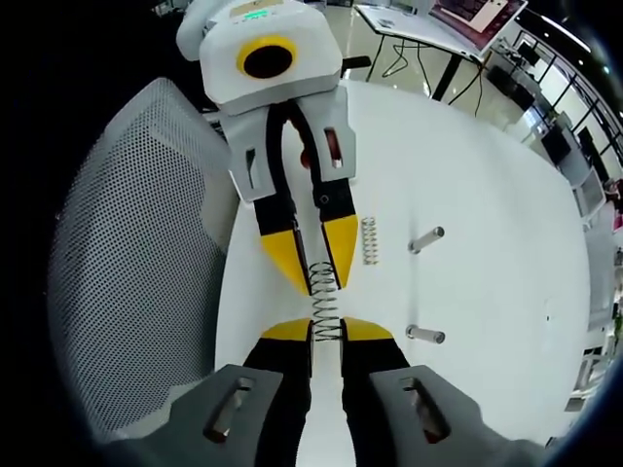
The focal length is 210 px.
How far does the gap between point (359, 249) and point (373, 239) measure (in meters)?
0.020

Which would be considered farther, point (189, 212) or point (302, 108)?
point (189, 212)

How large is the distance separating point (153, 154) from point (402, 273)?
292mm

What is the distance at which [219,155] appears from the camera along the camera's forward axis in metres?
0.221

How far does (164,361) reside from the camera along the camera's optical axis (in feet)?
0.452

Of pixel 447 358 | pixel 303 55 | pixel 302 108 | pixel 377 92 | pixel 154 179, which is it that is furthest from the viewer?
pixel 377 92

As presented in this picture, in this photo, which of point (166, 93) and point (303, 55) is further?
point (166, 93)

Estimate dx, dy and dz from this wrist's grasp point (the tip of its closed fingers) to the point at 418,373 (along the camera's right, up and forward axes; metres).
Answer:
(0.029, 0.014, -0.075)

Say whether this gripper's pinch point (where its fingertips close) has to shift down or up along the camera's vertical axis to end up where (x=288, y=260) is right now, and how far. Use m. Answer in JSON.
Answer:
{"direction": "up", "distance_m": 0.044}

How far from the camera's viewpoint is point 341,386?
171 mm

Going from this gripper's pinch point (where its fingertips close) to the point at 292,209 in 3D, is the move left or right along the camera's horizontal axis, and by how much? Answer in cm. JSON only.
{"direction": "left", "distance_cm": 2.1}

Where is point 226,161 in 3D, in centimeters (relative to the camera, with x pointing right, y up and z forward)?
(-11.9, 8.9, 23.4)

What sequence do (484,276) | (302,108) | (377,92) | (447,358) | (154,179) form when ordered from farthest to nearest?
(377,92) → (484,276) → (447,358) → (154,179) → (302,108)

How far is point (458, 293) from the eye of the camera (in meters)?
0.208

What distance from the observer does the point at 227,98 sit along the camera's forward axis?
8.6 cm

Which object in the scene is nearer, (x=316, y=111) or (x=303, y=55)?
(x=303, y=55)

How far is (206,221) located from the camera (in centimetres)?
22.1

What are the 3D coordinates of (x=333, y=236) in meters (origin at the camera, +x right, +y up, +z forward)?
(0.008, -0.004, 0.122)

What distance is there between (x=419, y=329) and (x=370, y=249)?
0.343ft

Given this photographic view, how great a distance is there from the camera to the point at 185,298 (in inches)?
7.33

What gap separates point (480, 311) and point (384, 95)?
41.6 cm

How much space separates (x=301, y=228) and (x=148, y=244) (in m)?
0.168

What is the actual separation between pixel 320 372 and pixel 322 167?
0.632ft

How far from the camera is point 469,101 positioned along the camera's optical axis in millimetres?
1503

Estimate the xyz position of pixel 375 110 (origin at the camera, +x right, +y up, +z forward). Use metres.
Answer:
(0.101, 0.216, 0.317)

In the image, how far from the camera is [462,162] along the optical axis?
0.286 metres

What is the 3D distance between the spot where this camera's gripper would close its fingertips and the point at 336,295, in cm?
8.4
